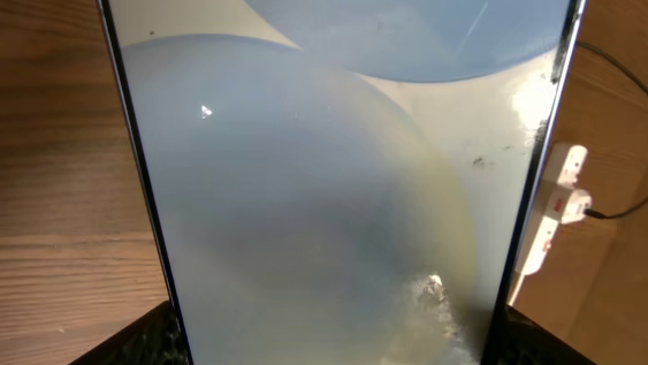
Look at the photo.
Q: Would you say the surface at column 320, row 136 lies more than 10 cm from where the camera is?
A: No.
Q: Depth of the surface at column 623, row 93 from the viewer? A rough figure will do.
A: Approximately 57 cm.
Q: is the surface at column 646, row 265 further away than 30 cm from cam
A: Yes.
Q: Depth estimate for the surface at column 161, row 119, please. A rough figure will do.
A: Approximately 7 cm.
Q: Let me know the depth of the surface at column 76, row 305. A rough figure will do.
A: Approximately 26 cm.
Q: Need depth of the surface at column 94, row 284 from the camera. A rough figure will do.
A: Approximately 27 cm.
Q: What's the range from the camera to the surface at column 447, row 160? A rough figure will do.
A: Approximately 7 cm.
